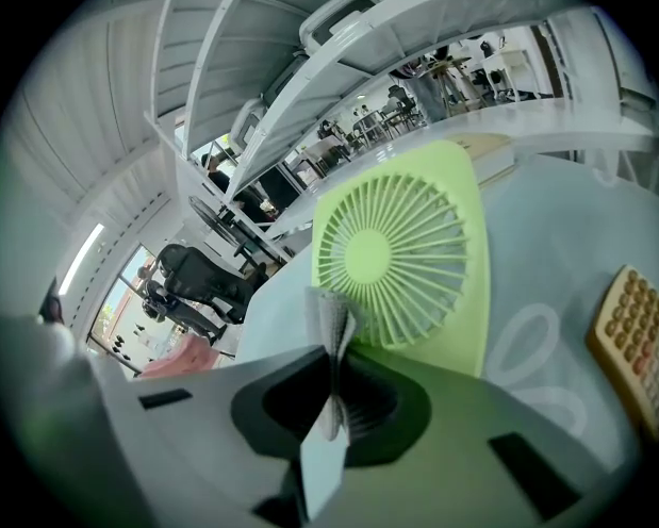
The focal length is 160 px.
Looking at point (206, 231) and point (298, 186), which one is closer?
point (298, 186)

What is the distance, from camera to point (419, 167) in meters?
0.078

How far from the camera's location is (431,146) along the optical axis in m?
0.071

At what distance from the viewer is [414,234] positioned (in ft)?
0.264

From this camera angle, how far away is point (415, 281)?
78mm

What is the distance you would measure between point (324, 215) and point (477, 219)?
0.114 meters

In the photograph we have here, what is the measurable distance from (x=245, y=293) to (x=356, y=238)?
1307mm

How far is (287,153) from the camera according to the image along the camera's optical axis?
112.8cm

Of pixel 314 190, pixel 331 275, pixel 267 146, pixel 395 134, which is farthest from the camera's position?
pixel 395 134

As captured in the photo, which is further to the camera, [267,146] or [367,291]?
[267,146]

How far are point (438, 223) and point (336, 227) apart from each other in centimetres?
7.5

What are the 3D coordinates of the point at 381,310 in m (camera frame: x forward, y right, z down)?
(0.091, 0.031, 0.028)

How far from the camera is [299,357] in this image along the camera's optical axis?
0.254 ft

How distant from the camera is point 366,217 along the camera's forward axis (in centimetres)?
10.4

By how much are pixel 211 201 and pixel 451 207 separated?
15.634ft

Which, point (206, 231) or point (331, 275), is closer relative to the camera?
point (331, 275)

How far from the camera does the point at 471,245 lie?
59mm

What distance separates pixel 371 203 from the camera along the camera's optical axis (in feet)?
0.335

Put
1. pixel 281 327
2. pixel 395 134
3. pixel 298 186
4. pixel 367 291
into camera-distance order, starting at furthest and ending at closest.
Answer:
pixel 395 134
pixel 298 186
pixel 281 327
pixel 367 291

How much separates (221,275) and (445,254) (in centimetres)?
133.4

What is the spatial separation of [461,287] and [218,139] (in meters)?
5.978

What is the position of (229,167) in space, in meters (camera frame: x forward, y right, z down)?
(3.859, -2.936, -2.818)

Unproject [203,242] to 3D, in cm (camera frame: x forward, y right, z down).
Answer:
(304.8, -280.2, -49.2)
